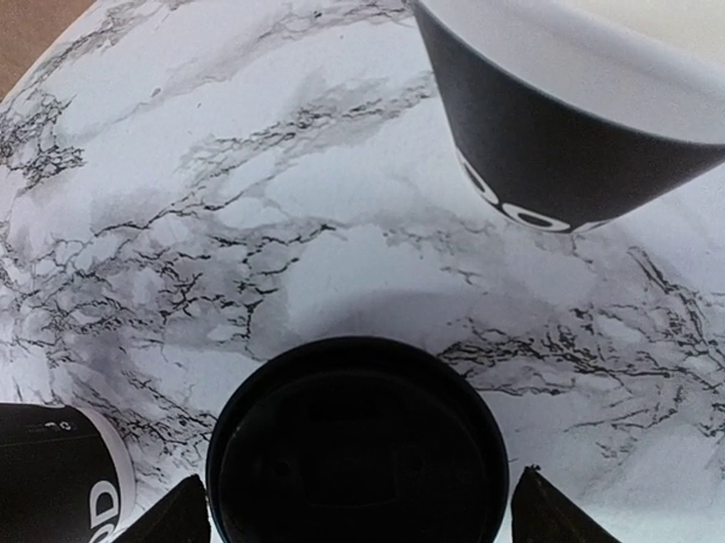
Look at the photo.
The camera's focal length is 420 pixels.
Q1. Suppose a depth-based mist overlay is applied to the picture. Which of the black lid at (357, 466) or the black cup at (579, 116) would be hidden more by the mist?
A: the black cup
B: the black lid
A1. B

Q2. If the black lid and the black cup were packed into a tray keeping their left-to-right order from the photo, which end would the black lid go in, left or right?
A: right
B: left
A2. B

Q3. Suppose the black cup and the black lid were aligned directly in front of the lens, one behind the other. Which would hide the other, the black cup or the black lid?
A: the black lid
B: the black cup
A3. B

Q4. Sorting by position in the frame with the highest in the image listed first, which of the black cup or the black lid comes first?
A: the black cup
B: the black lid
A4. A

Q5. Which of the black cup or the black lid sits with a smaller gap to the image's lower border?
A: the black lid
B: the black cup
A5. A

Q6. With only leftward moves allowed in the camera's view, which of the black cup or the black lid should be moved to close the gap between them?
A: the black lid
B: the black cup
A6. B

